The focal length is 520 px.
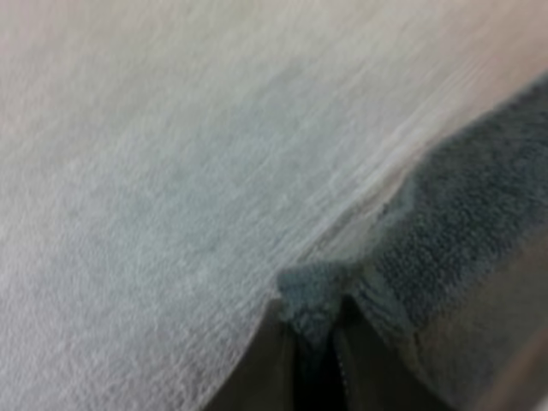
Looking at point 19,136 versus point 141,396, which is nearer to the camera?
point 141,396

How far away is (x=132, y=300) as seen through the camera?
1.314 ft

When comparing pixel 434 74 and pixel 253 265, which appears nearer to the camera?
pixel 253 265

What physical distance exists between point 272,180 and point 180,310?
133mm

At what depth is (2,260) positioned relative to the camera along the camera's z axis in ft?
1.340

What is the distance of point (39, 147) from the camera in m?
0.449

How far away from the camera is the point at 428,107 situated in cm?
48.4

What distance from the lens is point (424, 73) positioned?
1.646ft

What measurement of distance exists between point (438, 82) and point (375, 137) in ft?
0.292

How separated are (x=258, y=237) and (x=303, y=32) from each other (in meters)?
0.222

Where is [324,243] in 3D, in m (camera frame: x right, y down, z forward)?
(0.032, 0.024, 0.426)

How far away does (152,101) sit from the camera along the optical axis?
1.557 ft

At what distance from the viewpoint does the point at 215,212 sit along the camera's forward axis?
0.433 meters

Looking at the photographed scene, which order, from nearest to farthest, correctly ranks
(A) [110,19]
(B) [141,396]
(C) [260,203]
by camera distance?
(B) [141,396] < (C) [260,203] < (A) [110,19]

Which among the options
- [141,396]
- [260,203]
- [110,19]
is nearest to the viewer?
[141,396]

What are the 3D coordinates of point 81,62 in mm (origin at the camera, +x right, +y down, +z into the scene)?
(-189, -141, 488)

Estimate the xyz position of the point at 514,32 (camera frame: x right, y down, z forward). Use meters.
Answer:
(0.227, -0.180, 0.521)

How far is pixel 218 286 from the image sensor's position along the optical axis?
0.408 m

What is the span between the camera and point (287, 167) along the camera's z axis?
0.453 metres

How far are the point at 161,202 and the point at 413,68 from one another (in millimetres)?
270

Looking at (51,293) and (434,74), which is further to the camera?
(434,74)

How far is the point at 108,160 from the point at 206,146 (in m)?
0.084

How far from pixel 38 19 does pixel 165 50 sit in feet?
0.421
